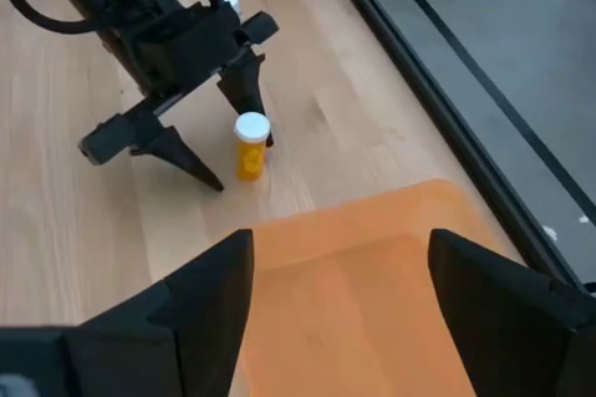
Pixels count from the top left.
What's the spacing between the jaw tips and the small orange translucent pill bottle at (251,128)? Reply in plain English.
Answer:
Distance from the fingertips to the small orange translucent pill bottle at (251,128): 20.9 cm.
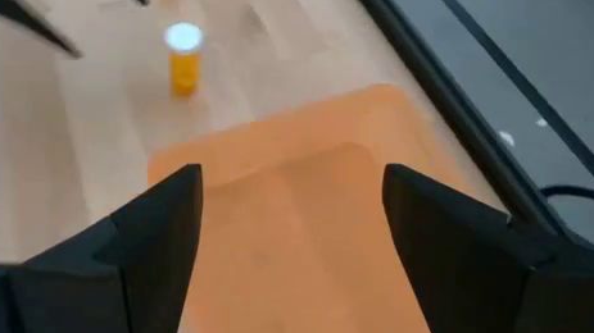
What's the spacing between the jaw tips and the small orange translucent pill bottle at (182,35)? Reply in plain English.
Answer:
Distance from the fingertips to the small orange translucent pill bottle at (182,35): 21.2 cm.
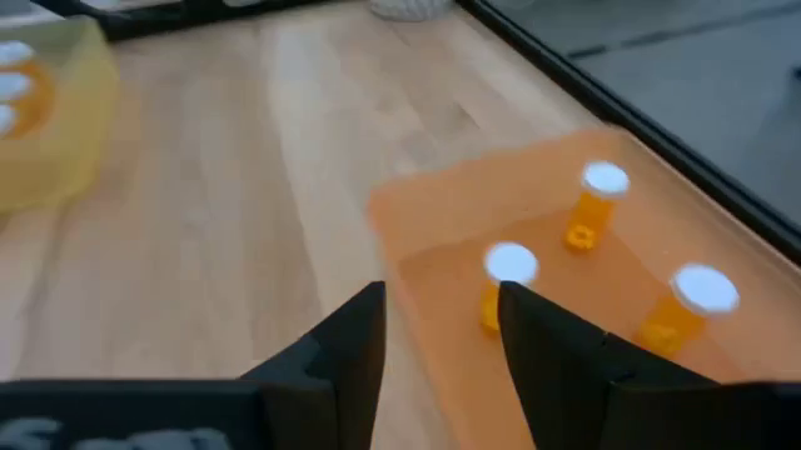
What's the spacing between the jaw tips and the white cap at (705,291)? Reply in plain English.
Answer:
Distance from the fingertips to the white cap at (705,291): 15.5 cm.
